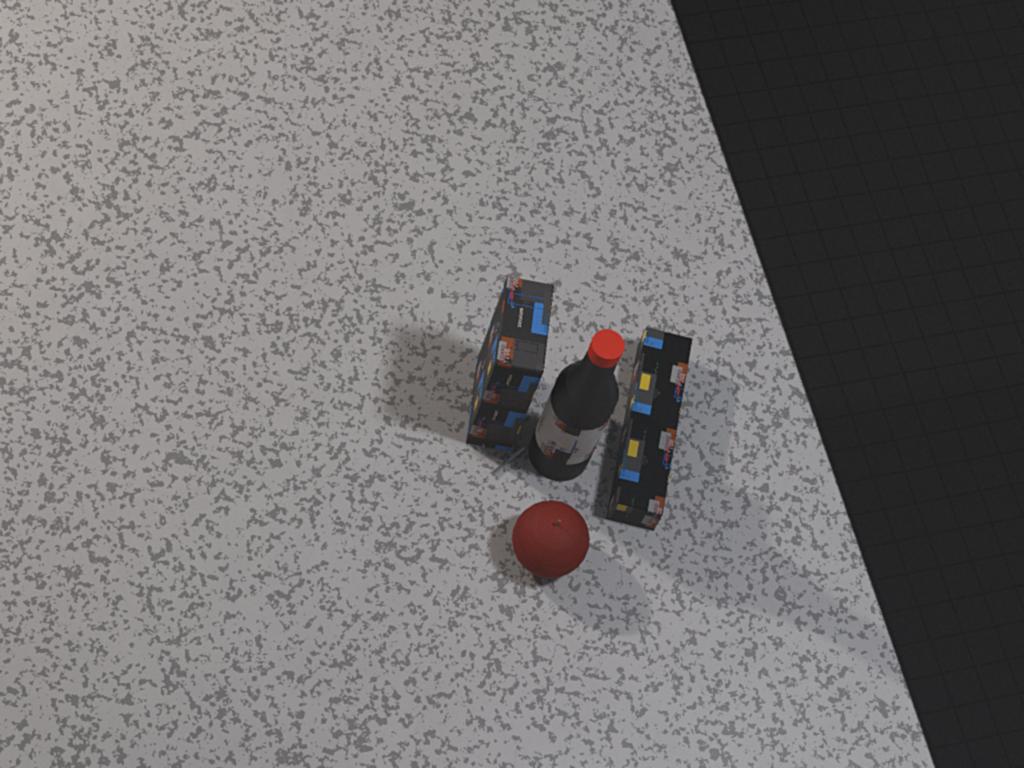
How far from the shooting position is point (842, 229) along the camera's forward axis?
3655mm

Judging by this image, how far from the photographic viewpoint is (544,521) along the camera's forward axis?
2357mm

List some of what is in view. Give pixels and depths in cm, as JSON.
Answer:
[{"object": "bottle", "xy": [577, 410], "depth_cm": 232.4}]

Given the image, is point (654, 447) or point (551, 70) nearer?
point (654, 447)

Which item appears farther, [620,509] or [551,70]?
[551,70]

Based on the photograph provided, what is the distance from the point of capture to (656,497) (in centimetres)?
241.6

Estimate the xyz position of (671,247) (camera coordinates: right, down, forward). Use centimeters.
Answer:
(16.2, -13.8, 259.1)

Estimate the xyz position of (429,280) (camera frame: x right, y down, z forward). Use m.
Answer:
(-0.082, -0.102, 2.525)

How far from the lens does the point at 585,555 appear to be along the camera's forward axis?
93.58 inches

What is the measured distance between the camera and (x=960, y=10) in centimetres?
386.9

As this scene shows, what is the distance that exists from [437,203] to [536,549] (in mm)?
407

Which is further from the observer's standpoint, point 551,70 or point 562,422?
point 551,70

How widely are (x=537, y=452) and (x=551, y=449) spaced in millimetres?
31

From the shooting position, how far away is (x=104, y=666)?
229.0 cm

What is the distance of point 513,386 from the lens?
92.00 inches

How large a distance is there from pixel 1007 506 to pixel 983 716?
31.2cm

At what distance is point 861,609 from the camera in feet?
8.029

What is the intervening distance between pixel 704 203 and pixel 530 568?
47.2 centimetres
